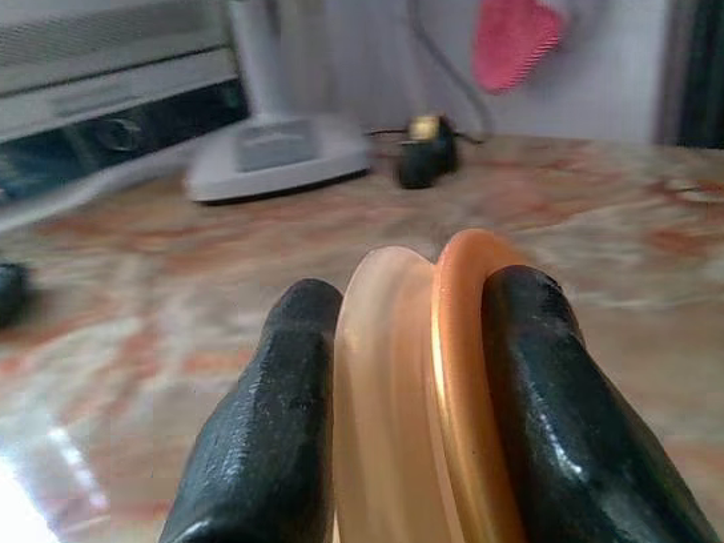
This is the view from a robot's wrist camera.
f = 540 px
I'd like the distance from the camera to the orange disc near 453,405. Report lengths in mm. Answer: About 70 mm.
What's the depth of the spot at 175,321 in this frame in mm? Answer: About 413 mm.
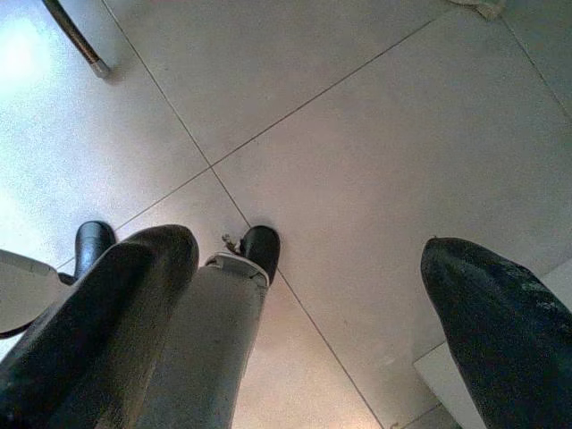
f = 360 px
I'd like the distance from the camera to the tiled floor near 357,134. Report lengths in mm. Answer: About 605 mm.
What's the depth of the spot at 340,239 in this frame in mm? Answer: About 614 mm.
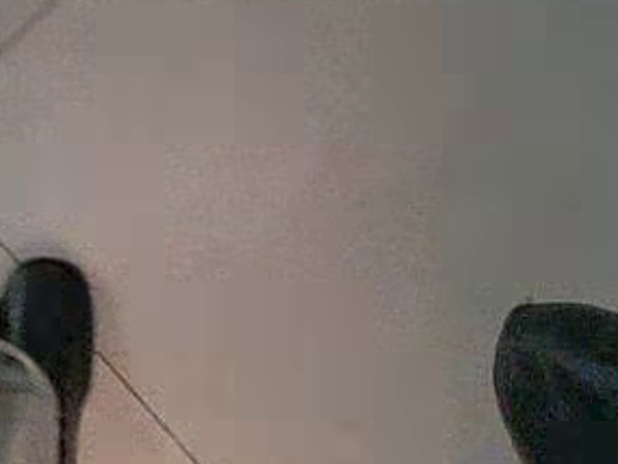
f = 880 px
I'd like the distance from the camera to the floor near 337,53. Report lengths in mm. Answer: About 617 mm.
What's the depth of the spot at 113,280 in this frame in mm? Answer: About 600 mm.
